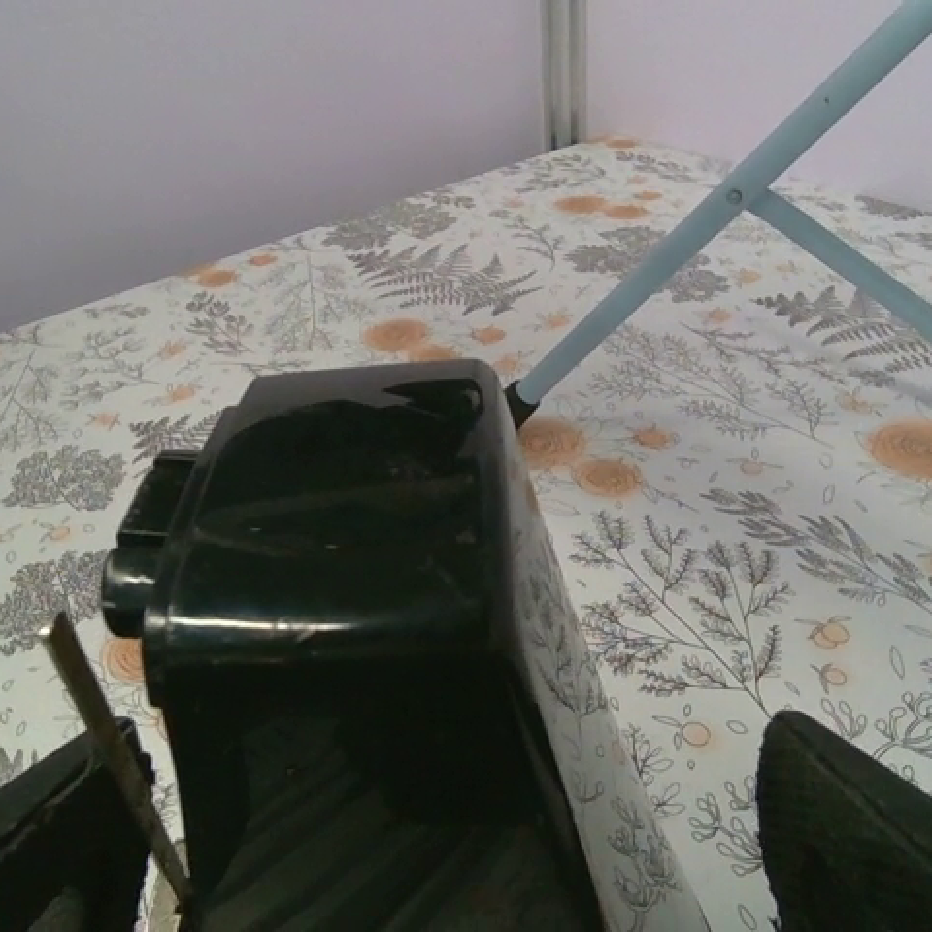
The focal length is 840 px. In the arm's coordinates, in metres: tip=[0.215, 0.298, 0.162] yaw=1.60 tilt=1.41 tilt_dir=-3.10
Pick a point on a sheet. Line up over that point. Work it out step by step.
Sheet: pixel (866, 562)
Spot straight below the gripper: (461, 770)
Offset right in the picture ≈ 0.146 m
Offset up in the picture ≈ 0.192 m
Picture right, in the arm's axes = (cos(yaw), sin(yaw)) = (cos(1.60), sin(1.60)) = (-0.029, 1.000)
Picture up, in the arm's axes = (-sin(yaw), cos(yaw)) = (-1.000, -0.029)
Move = offset right * picture right + offset up * picture up = 0.146 * (-0.029, 1.000) + 0.192 * (-1.000, -0.029) = (-0.196, 0.140) m
Goal = tip + move = (0.215, 0.298) + (-0.196, 0.140) = (0.019, 0.438) m
Distance to move = sqrt((-0.196)^2 + 0.140^2) = 0.241 m
Lined up before the move (within 0.02 m)? 0.241 >= 0.02, so no
